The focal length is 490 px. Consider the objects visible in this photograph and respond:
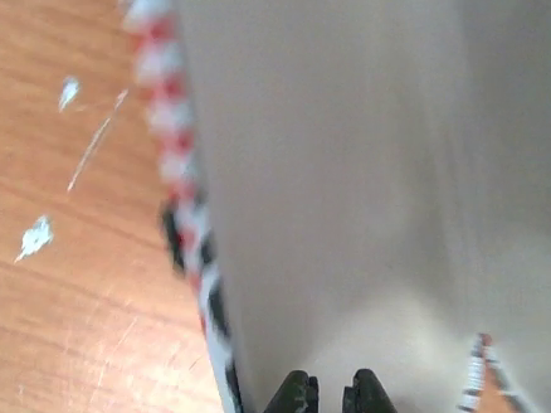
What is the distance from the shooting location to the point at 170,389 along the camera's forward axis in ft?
0.44

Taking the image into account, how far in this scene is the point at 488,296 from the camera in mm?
113

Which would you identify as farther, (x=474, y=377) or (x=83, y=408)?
(x=83, y=408)

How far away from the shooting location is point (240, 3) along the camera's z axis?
114mm

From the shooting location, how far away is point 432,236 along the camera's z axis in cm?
11.5

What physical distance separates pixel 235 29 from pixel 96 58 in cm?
3.5

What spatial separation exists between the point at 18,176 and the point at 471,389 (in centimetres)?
12.7

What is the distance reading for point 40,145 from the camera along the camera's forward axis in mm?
129

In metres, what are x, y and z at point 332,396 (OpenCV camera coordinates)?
(0.015, 0.048, 0.122)

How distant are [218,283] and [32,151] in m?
0.06

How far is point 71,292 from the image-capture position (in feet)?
0.44

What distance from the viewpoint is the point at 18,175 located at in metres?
0.13

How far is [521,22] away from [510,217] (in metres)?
0.04

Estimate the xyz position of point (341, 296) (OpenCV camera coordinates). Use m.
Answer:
(0.017, 0.022, 0.121)

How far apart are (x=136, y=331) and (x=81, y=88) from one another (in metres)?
0.06

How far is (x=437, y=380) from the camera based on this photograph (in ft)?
0.39

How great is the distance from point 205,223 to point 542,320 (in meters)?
0.09

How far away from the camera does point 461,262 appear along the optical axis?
0.11 m

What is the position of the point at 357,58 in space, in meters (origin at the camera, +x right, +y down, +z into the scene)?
(0.019, -0.034, 0.112)
